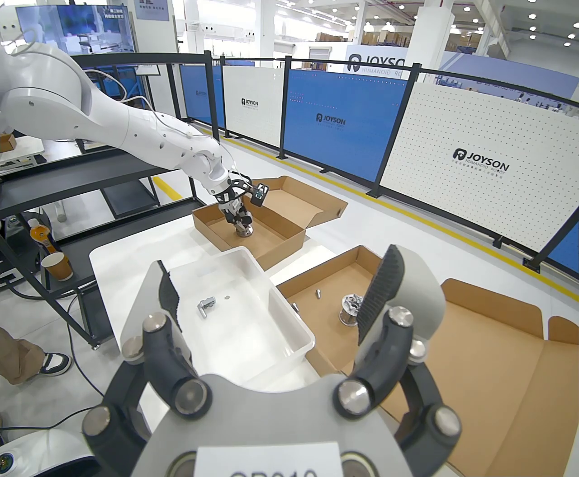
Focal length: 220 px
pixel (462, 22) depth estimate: 213.5 centimeters
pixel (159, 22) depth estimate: 239.3 centimeters
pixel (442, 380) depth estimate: 32.5 centimeters
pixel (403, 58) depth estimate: 246.1 centimeters
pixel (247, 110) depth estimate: 289.8 centimeters
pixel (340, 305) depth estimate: 52.0 centimeters
